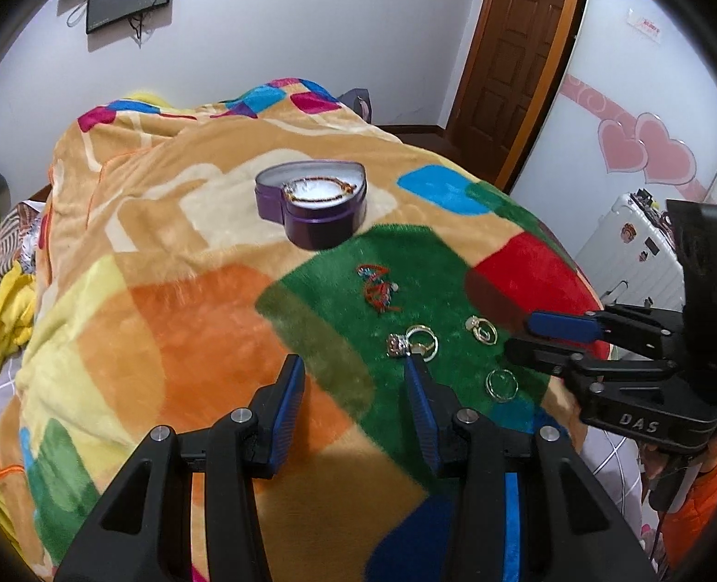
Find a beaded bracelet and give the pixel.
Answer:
(318, 188)

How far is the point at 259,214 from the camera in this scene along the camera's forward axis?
0.768 feet

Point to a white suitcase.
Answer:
(631, 251)

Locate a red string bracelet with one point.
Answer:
(378, 288)

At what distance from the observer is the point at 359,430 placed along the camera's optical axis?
0.124 meters

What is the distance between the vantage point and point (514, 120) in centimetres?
139.3

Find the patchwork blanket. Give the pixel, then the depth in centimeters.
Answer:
(170,316), 13.6 centimeters

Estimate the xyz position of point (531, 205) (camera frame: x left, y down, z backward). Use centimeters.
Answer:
(-76.8, -37.9, -104.3)

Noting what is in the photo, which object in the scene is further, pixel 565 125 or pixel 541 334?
pixel 565 125

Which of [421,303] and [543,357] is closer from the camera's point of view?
[543,357]

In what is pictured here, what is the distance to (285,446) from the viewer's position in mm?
80

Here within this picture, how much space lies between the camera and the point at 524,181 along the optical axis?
3.394 ft

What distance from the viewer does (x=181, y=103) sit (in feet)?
3.100

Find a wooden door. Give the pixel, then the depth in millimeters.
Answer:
(507, 72), 1240 millimeters

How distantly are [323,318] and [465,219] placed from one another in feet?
0.549

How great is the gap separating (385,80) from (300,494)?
1.984 m

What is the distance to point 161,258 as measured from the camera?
0.164m

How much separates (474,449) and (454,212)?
23.7cm

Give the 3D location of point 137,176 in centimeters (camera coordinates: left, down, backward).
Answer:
(27.8, -14.5, -25.3)

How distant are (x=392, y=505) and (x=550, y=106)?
1.302 m

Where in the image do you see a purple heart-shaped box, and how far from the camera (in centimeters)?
[311, 210], 19.1 centimeters

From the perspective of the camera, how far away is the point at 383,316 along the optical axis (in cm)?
17.6

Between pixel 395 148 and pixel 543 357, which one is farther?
pixel 395 148
